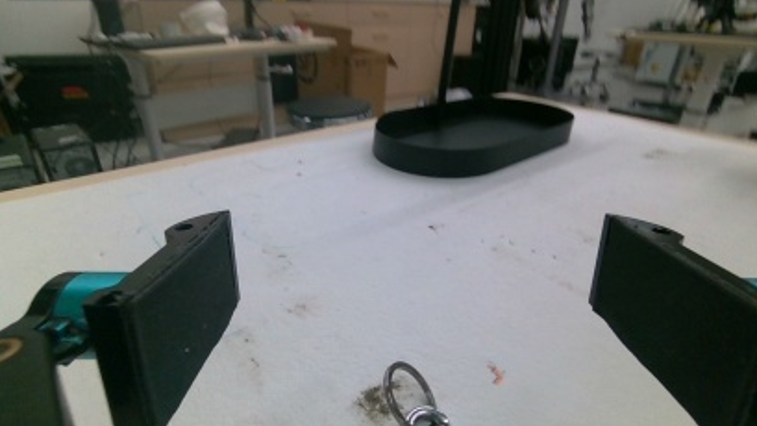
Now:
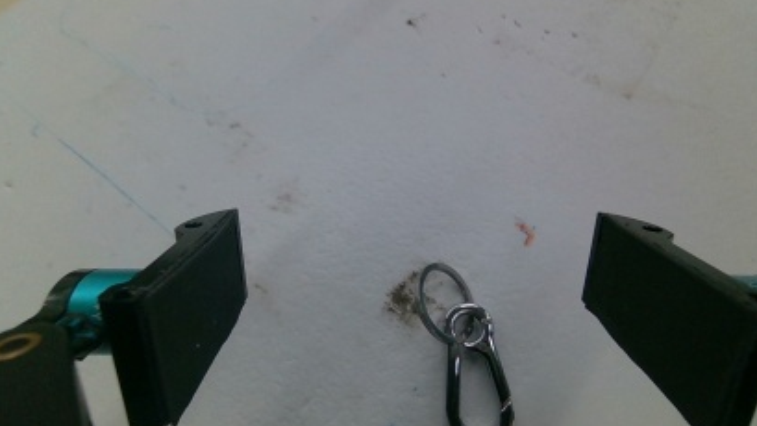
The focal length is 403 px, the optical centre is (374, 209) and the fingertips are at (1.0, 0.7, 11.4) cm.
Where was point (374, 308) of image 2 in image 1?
[346, 400]
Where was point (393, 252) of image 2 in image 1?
[376, 362]
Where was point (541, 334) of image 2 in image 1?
out of view
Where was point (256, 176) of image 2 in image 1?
[284, 289]
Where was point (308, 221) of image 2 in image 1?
[313, 325]
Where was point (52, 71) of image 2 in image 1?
[172, 202]
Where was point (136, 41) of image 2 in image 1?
[235, 199]
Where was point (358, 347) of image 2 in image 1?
out of view
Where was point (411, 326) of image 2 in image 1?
[375, 423]
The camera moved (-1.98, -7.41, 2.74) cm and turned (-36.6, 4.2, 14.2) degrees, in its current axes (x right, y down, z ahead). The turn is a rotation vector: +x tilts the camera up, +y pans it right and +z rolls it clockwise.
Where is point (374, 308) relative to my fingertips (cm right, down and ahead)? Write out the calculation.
Match in image 1: (346, 400)
Lens distortion: small
Without the rotation = (346, 400) rotated by (36.6, -4.2, -14.2) degrees = (332, 136)
Disparity in y = 136 − 308 = -172 px
Pixels from centre = 136 − 209 = -73 px
Depth = (focal length × move down − pixels from centre × move ahead) / disparity = (403 × (-7.41) − (-73) × 2.74) / (-172) = (-2986.23 − (-200.02)) / (-172) = -2786.21 / (-172) = 16.2 cm
Right of the camera = (x − centre x) × depth / focal length = (374 − 374) × 16.2 / 403 = 0.0 cm
Down from the camera = (y − centre y) × depth / focal length = (308 − 209) × 16.2 / 403 = 4.0 cm
From the fingertips = (right, down, depth) − fingertips = (0.0, 4.0, 16.2) − (1.0, 0.7, 11.4) = (-1.0, 3.3, 4.8) cm
Between the fingers? no
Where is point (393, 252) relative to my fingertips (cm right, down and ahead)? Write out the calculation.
Match in image 1: (376, 362)
Lens distortion: small
Without the rotation = (376, 362) rotated by (36.6, -4.2, -14.2) degrees = (350, 96)
Disparity in y = 96 − 252 = -156 px
Pixels from centre = 96 − 209 = -113 px
Depth = (focal length × move down − pixels from centre × move ahead) / disparity = (403 × (-7.41) − (-113) × 2.74) / (-156) = (-2986.23 − (-309.62)) / (-156) = -2676.61 / (-156) = 17.2 cm
Right of the camera = (x − centre x) × depth / focal length = (393 − 374) × 17.2 / 403 = 0.8 cm
Down from the camera = (y − centre y) × depth / focal length = (252 − 209) × 17.2 / 403 = 1.8 cm
From the fingertips = (right, down, depth) − fingertips = (0.8, 1.8, 17.2) − (1.0, 0.7, 11.4) = (-0.2, 1.1, 5.8) cm
Between the fingers? no
